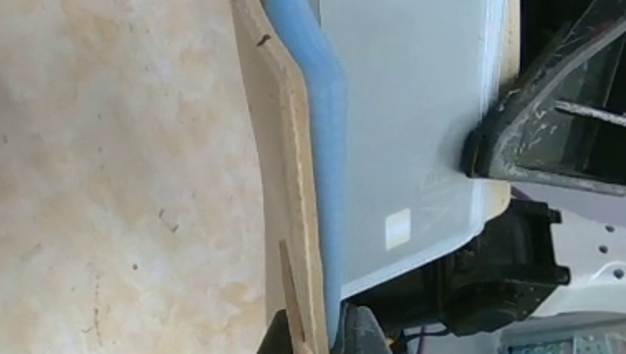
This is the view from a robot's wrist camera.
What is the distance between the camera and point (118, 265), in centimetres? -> Approx. 34.8 cm
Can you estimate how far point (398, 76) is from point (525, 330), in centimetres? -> Approx. 77.2 cm
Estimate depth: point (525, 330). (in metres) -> Approx. 0.872 m
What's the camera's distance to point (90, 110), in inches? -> Approx. 14.1 in
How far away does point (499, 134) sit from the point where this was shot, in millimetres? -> Approx. 191 mm
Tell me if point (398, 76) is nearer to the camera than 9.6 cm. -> No
